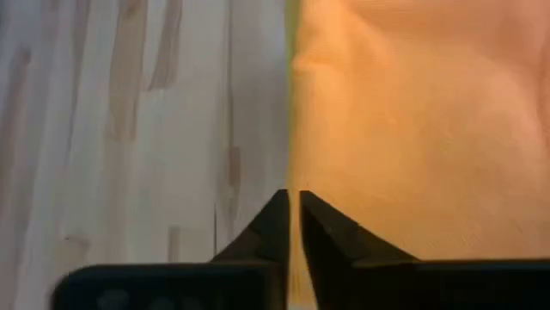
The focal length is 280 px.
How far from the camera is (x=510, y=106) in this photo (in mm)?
152

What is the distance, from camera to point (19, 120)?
330 mm

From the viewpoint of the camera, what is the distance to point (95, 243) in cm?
25.9

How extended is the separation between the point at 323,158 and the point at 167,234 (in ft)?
0.52

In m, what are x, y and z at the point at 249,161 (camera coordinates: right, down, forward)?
(-0.019, 0.005, 0.225)

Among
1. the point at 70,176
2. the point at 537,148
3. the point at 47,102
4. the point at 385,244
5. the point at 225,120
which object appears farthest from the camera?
the point at 47,102

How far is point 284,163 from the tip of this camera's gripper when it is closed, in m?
0.11

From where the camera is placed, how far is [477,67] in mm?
158

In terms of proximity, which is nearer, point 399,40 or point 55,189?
point 399,40

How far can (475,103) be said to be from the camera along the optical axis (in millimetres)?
156

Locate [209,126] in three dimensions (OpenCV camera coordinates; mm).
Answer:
(-56, -25, 244)

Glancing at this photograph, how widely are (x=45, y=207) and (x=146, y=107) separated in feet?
0.51

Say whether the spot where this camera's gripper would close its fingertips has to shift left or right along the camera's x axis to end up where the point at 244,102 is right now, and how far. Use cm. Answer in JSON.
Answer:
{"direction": "left", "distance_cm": 3.5}

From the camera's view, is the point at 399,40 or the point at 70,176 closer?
the point at 399,40

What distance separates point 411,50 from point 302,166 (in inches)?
3.81

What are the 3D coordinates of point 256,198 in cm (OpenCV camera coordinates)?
(-1.3, 3.4, 21.8)

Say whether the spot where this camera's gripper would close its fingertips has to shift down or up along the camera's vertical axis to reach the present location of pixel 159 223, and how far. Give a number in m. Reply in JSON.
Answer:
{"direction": "down", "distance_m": 0.041}

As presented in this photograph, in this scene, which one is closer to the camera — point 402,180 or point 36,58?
point 402,180

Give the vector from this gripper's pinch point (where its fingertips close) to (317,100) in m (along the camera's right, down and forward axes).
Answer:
(0.014, -0.048, 0.043)

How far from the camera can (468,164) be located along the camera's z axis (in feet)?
0.50

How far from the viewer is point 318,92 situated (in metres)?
0.15

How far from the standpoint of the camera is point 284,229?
0.241ft

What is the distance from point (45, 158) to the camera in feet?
0.99

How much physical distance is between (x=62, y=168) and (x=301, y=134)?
0.28 m

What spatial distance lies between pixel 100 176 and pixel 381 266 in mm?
293

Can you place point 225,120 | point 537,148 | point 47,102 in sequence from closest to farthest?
point 537,148, point 225,120, point 47,102
